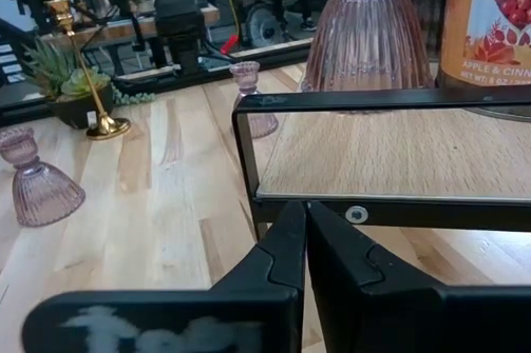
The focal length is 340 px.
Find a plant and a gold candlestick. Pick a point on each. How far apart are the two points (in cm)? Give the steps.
Plant: pixel (51, 66), depth ≈ 54.1 cm
Gold candlestick: pixel (112, 126), depth ≈ 53.0 cm
Gap across the image ≈ 14.3 cm
Depth gap = 54.1 - 53.0 = 1.1 cm
Straight-line distance = sqrt(gap across the image^2 + depth gap^2) = sqrt(14.3^2 + 1.1^2) = 14.3 cm
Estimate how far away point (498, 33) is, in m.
0.13
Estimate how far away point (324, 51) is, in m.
0.17
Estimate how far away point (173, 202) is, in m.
0.36
